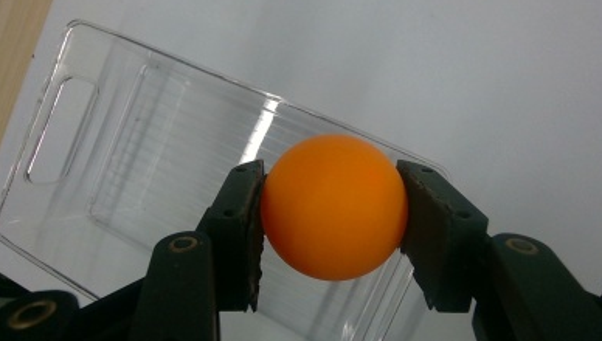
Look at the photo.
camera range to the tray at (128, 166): 29.7 cm
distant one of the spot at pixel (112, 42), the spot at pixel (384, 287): The spot at pixel (112, 42)
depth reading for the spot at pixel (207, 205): 27.9 cm
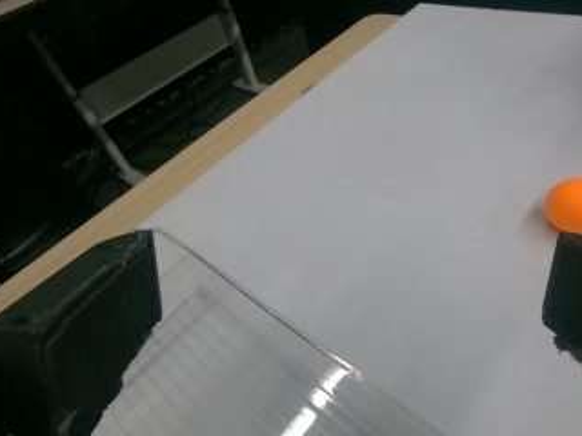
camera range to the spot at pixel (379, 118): 44.0 cm
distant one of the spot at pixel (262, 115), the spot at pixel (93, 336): The spot at pixel (262, 115)
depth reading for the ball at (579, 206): 25.9 cm
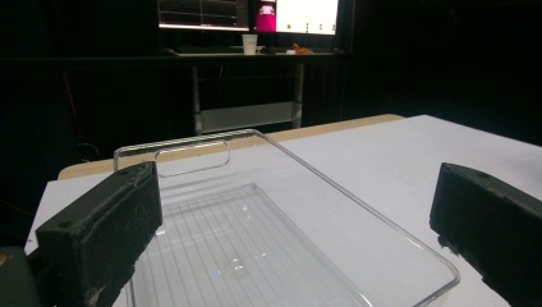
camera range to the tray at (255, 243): 27.3 cm
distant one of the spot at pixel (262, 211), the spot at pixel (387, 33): The spot at pixel (387, 33)
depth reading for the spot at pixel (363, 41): 123.8 cm
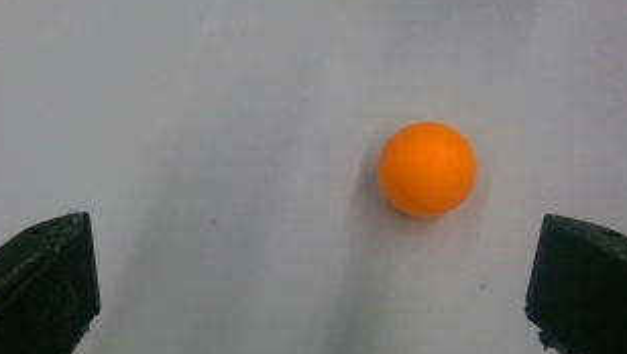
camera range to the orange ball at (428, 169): 17.9 cm
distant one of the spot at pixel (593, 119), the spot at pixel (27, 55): The spot at pixel (27, 55)
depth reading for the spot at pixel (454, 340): 18.7 cm
